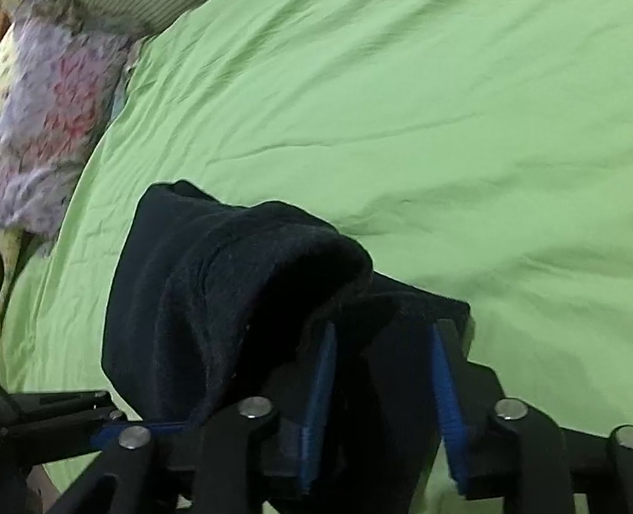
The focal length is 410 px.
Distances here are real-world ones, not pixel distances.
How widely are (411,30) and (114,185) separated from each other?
402 millimetres

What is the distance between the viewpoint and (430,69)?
0.22 m

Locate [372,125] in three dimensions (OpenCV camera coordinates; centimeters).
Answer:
(3.3, -8.0, 23.8)

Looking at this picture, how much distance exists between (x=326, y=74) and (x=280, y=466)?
270 millimetres

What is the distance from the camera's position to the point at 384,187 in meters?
0.22

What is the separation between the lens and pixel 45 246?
566 mm

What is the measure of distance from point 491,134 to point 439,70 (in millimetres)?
66

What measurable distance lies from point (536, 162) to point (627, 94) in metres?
0.06

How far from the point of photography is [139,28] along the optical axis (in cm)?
54.1

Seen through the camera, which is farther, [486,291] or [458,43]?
[458,43]

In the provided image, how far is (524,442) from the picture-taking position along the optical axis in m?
0.06

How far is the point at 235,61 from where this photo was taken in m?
0.35

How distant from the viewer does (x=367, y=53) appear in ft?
0.85

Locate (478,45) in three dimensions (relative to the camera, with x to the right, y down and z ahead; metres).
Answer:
(0.092, -0.124, 0.202)

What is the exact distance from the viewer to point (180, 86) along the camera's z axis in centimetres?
41.9

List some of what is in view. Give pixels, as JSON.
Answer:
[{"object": "pants", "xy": [226, 293]}]

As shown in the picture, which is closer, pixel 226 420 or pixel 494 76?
pixel 226 420

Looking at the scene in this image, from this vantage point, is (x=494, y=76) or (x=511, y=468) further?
(x=494, y=76)
